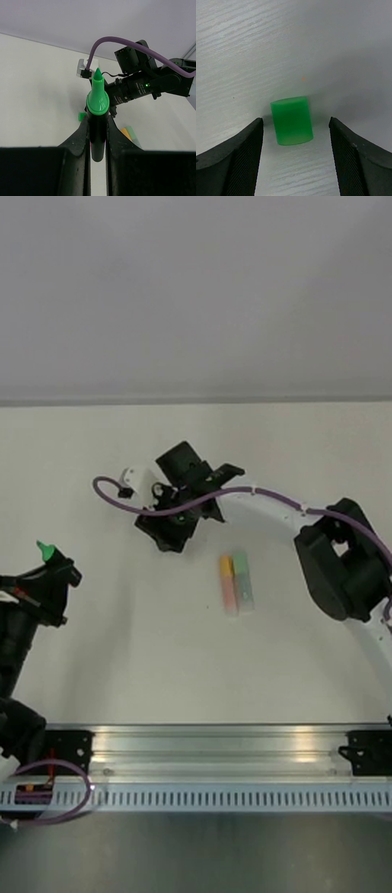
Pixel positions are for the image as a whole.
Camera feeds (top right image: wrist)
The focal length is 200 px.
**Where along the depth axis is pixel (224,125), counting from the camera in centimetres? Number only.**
15.4

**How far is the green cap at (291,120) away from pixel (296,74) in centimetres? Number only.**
3.3

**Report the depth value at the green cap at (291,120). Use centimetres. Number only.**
14.1

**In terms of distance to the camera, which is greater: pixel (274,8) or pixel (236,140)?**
pixel (274,8)

